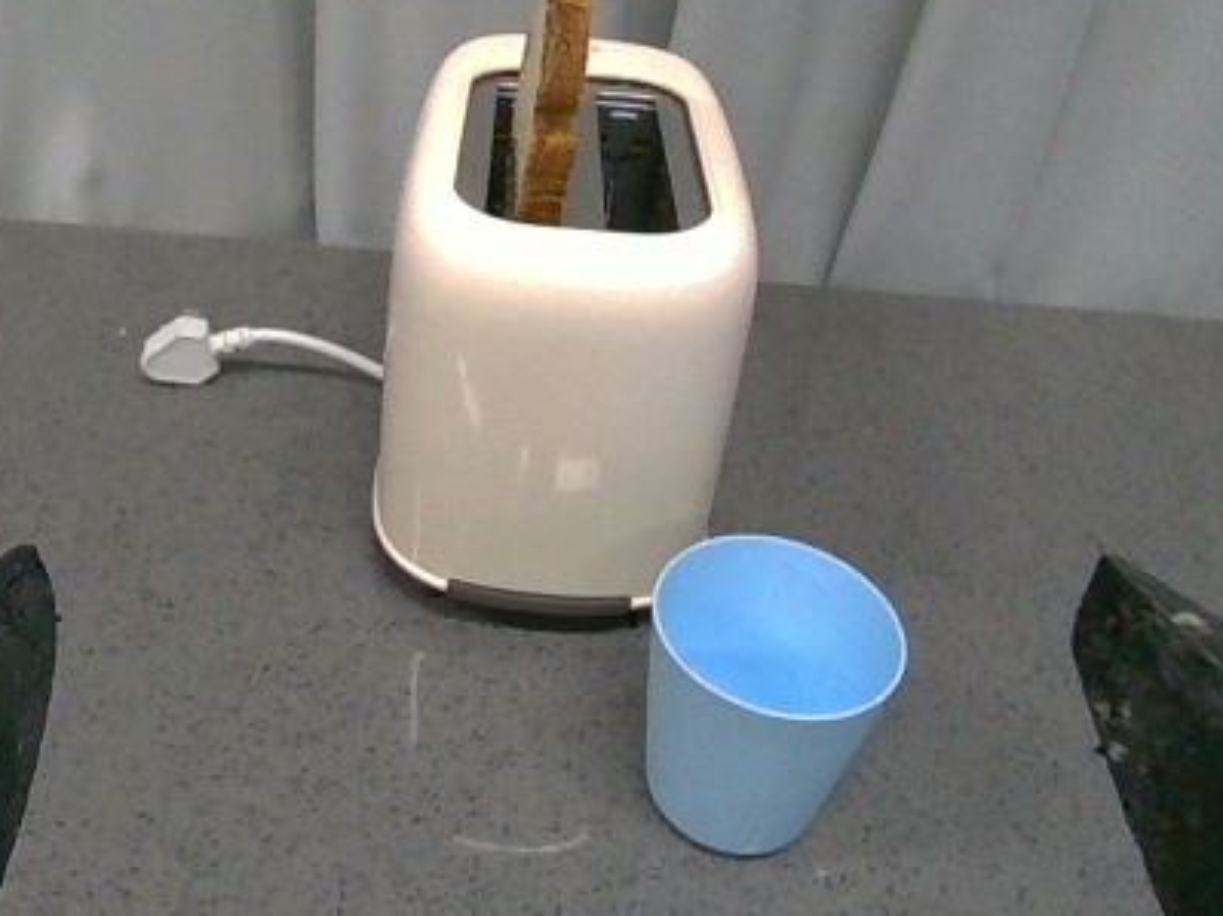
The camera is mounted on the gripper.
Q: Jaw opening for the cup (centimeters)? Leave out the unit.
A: 7.3
